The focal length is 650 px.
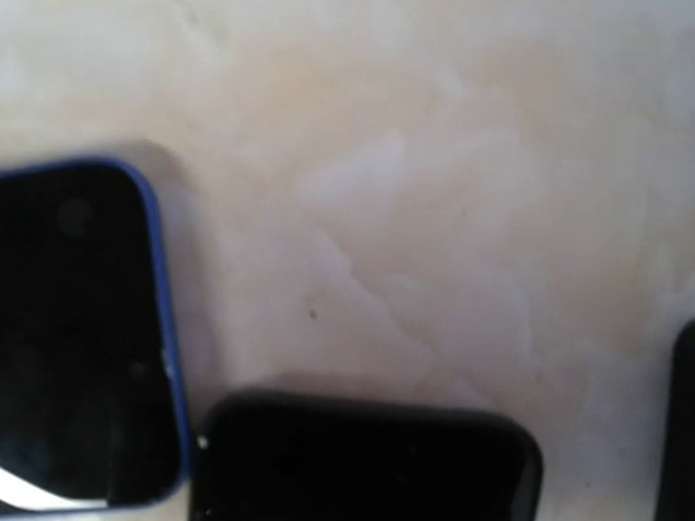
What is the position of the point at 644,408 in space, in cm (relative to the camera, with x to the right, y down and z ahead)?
(6.9, 3.4, 14.1)

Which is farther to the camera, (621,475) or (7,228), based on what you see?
(621,475)

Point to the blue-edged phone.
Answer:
(37, 348)

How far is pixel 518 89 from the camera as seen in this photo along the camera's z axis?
138 millimetres

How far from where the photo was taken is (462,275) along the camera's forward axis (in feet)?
0.45

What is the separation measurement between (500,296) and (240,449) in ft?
0.21

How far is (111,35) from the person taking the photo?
12.9cm

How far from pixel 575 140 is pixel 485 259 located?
1.33 inches

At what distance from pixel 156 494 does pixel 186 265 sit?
4.7 centimetres

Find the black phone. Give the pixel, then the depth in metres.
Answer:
(362, 488), 0.127 metres

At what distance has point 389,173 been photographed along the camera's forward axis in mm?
135

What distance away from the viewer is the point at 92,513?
0.12 meters

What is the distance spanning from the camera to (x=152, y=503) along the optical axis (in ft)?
0.40

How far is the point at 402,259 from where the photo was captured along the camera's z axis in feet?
0.44

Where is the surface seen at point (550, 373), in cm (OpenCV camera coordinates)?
(4.5, 2.5, 13.9)

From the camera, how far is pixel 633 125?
14.0 cm
